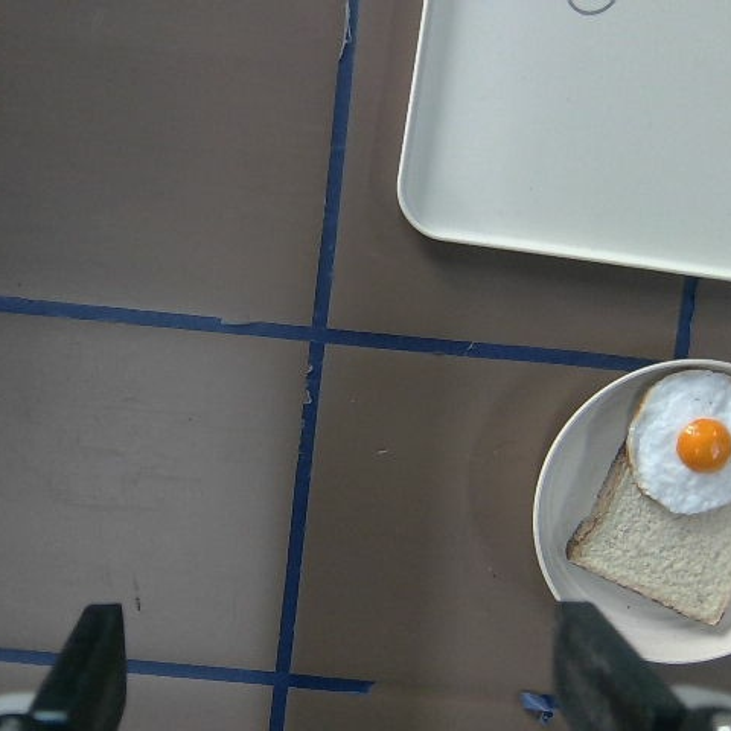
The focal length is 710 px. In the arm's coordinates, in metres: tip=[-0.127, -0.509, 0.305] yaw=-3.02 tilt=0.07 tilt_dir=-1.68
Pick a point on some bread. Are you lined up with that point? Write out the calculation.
Bread: pixel (686, 562)
Spot straight below the gripper: (293, 434)
Offset right in the picture ≈ 0.254 m
Offset up in the picture ≈ -0.086 m
Picture right, in the arm's axes = (cos(yaw), sin(yaw)) = (cos(-3.02), sin(-3.02)) = (-0.993, -0.121)
Picture up, in the arm's axes = (-sin(yaw), cos(yaw)) = (0.121, -0.993)
Move = offset right × picture right + offset up × picture up = 0.254 × (-0.993, -0.121) + (-0.086) × (0.121, -0.993) = (-0.263, 0.055) m
Target = tip + move = (-0.127, -0.509) + (-0.263, 0.055) = (-0.390, -0.454) m
Length of the move = √((-0.263)² + 0.055²) = 0.269 m
Lined up (within 0.02 m)? 0.269 ≥ 0.02, so no
